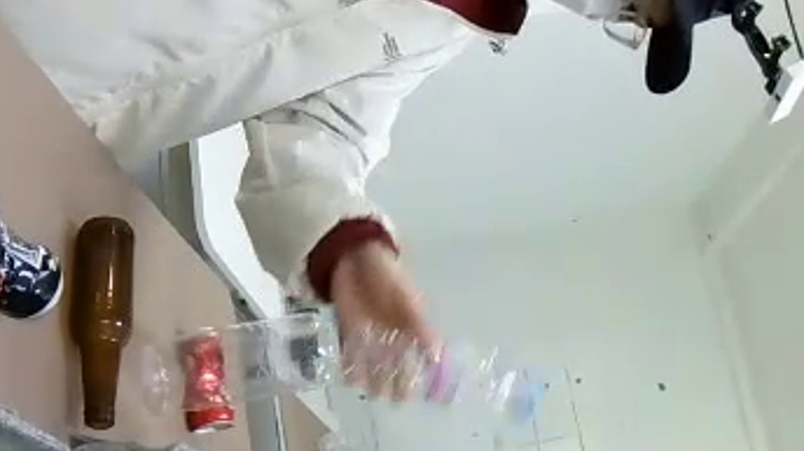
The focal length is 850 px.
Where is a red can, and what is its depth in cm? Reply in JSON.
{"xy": [209, 405], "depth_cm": 98.0}
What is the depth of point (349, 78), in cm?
84.5
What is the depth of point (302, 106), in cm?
86.7
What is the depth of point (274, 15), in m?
0.747
